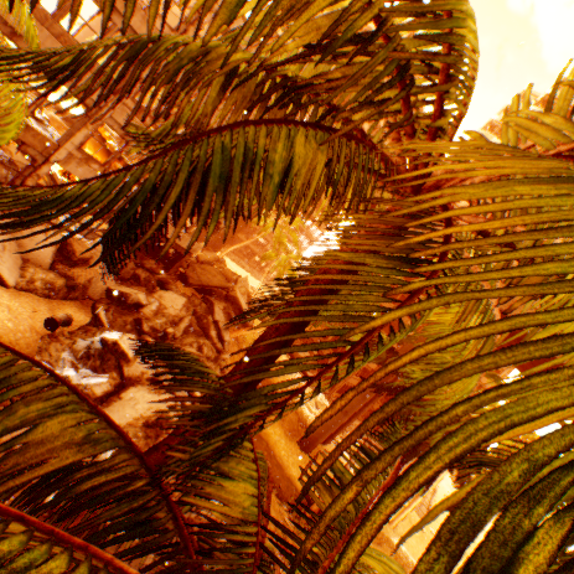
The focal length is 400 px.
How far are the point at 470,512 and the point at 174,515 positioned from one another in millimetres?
1752

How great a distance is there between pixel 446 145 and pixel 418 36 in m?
0.88

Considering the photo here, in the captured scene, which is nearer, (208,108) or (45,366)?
(45,366)

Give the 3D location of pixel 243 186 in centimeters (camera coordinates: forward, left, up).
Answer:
(236, 25, 60)

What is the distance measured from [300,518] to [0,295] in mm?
15479

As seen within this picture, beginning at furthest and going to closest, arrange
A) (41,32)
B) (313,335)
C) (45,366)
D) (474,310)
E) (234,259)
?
(234,259) > (41,32) > (474,310) > (45,366) > (313,335)

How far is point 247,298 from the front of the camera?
35727 millimetres

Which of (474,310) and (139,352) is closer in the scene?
(139,352)

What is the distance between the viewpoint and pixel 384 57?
2349mm

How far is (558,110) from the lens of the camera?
3.00m

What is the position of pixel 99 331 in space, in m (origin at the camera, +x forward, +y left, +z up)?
(15.62, 7.10, -1.69)

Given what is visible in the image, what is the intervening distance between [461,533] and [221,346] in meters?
22.3

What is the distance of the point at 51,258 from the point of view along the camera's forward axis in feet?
54.7

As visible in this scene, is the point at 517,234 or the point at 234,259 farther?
the point at 234,259

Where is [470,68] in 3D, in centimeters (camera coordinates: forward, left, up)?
(315, -152, 180)

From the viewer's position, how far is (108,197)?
88.0 inches

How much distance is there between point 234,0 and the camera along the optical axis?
208 cm

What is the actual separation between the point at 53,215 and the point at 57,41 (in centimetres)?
1619

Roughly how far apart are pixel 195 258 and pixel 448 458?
32.9 meters

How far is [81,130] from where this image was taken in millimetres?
16449

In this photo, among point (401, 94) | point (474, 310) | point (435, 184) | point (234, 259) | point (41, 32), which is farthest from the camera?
point (234, 259)

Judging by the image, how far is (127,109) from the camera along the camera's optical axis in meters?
16.9

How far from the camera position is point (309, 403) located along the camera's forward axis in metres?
38.0
